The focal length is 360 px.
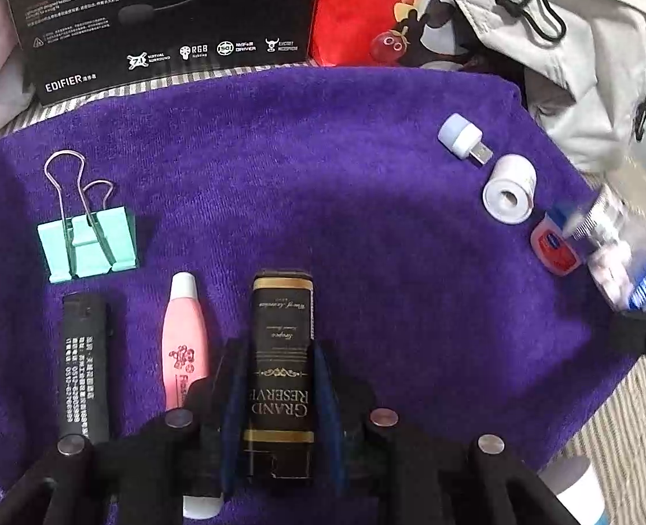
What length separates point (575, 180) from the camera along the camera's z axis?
185 millimetres

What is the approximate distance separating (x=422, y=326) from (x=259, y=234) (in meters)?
0.081

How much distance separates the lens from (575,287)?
0.576 feet

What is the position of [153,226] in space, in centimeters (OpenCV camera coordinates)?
(-7.5, -1.6, 14.5)

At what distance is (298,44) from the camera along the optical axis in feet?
0.764

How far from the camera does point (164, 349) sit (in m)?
0.110

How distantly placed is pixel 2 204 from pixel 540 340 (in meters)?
0.266

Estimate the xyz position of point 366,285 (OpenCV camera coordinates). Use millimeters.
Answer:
(19, 10, 151)

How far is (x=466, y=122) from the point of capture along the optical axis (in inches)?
7.70

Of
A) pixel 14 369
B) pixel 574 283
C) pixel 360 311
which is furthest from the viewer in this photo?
pixel 574 283

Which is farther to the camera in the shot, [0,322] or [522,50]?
[522,50]

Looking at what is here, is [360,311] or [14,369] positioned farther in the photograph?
[360,311]

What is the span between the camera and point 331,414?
0.085 m

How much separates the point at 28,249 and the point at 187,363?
9.4 cm

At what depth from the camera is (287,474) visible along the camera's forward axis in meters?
0.099

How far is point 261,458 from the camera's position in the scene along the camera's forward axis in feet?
0.327

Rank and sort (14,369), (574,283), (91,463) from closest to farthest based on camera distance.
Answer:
(91,463)
(14,369)
(574,283)

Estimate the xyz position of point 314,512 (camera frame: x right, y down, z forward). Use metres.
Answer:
(0.000, 0.086, 0.100)

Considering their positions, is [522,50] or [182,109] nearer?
[182,109]

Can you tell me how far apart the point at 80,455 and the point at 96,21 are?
23.8 cm

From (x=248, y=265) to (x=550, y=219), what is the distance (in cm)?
16.0

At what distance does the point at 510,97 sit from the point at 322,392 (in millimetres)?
235

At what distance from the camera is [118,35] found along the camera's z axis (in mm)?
169
